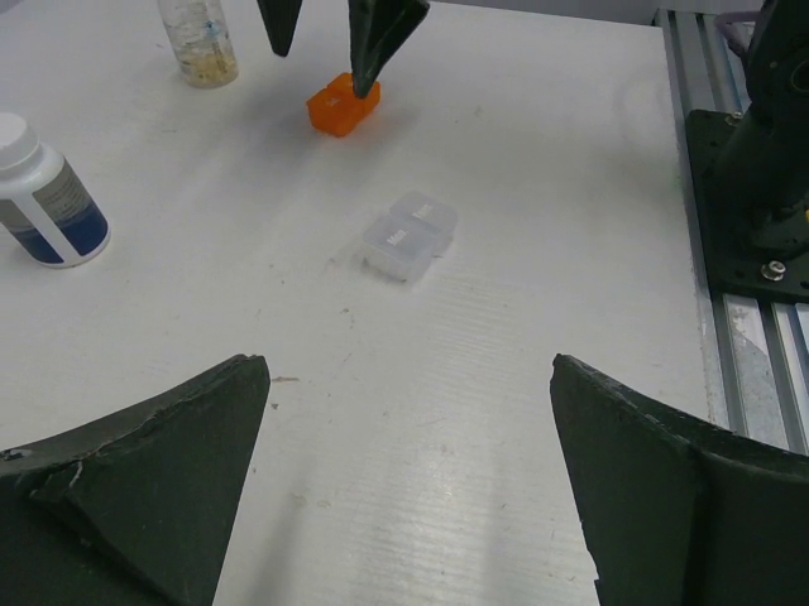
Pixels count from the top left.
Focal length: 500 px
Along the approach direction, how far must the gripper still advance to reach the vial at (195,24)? About 35.9 cm.
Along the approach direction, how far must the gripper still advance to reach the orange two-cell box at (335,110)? About 29.5 cm.
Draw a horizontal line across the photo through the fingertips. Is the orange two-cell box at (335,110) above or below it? In the photo, the orange two-cell box at (335,110) is above the fingertips.
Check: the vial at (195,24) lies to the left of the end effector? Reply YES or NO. YES
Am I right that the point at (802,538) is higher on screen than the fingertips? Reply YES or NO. NO.
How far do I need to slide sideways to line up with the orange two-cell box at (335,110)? It comes to 6.0 cm to the left.
